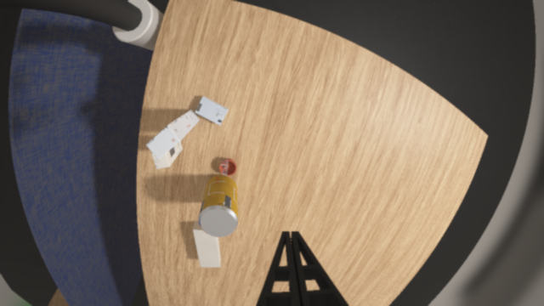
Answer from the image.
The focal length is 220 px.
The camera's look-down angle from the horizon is 69°.
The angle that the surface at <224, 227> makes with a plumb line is 90°.
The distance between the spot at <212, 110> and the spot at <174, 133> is 5.3 in.
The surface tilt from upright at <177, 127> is 0°.
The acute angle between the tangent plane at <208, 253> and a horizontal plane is 0°.
